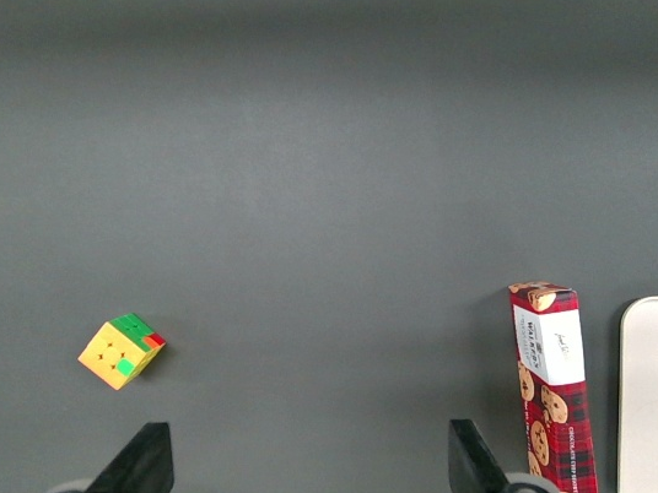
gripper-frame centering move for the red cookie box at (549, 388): 22.1 cm to the right / 11.6 cm down
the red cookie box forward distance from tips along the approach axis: 29.3 cm
